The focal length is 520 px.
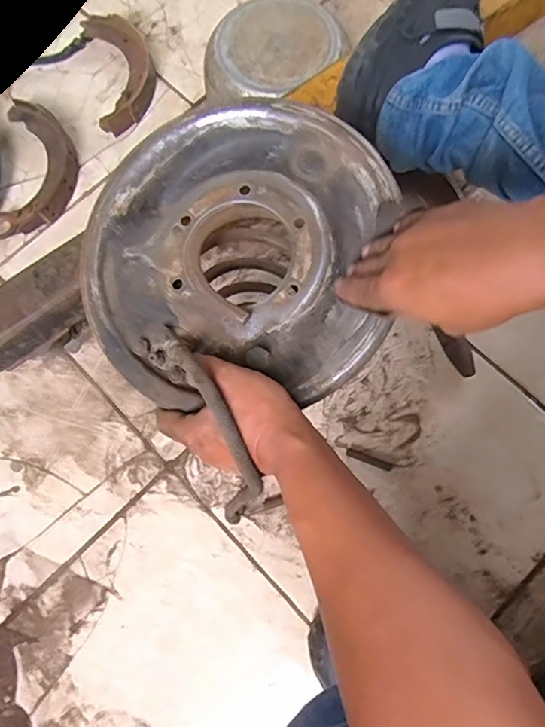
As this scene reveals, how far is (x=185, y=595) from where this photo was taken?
63.9 centimetres

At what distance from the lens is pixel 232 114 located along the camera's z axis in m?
0.443

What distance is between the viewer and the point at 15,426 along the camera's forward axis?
70.9 centimetres

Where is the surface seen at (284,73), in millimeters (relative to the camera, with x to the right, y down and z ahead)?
(16, -383, 688)

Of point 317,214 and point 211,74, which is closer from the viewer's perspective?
point 317,214

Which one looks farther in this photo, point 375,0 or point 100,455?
point 375,0

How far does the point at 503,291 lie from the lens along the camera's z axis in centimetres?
26.3

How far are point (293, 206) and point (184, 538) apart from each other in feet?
1.434

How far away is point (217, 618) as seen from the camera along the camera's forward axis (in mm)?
627

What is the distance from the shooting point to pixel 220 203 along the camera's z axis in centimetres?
44.0

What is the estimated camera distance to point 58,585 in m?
0.653

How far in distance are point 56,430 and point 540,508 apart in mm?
633

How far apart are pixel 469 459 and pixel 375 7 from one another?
29.26 inches

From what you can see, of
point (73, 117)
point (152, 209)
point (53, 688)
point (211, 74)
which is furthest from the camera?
point (73, 117)

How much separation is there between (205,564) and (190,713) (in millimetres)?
162

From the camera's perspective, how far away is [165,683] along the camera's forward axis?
614 mm

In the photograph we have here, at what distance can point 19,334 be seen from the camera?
0.586 metres

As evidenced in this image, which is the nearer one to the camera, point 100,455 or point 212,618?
point 212,618

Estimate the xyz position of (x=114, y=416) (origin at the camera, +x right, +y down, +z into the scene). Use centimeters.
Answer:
(-21.4, 7.1, 70.2)

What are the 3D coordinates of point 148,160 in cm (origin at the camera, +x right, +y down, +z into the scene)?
(-10.8, -17.7, 45.4)

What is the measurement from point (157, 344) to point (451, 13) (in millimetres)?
442

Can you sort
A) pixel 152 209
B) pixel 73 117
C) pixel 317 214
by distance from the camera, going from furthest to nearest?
pixel 73 117 → pixel 152 209 → pixel 317 214

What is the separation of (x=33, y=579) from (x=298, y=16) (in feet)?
2.673
